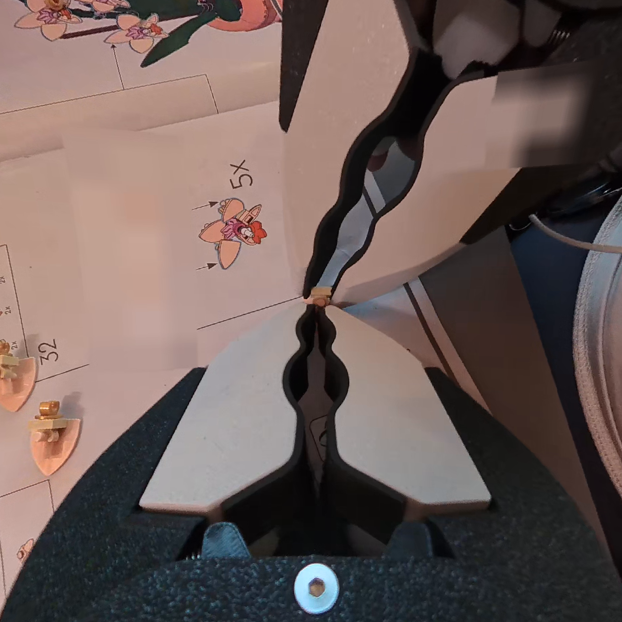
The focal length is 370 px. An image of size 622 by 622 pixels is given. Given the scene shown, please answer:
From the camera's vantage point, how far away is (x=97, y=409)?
0.13 m

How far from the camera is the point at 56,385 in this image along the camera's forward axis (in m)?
0.14

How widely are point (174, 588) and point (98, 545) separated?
0.71 inches

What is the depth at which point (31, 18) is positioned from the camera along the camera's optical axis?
19.9cm

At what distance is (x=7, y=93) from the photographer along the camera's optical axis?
0.18 m

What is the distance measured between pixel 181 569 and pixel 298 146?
0.11 m

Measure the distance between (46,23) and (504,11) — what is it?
0.718 ft

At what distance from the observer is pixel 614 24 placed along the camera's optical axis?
0.257ft

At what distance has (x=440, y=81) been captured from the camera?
112 millimetres

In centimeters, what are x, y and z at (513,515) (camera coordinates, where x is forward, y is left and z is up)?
(5.9, -3.4, -3.5)

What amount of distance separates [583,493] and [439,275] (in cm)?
9.9

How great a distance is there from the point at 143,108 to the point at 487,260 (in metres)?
0.17

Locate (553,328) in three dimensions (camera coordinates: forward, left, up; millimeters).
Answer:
(200, -134, -11)

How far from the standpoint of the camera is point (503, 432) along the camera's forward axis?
0.07 meters

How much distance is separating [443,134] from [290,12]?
0.05 m

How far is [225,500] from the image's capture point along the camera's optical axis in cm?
6.3

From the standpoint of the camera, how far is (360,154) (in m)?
0.11

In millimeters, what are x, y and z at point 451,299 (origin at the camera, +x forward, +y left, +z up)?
(156, -60, 4)
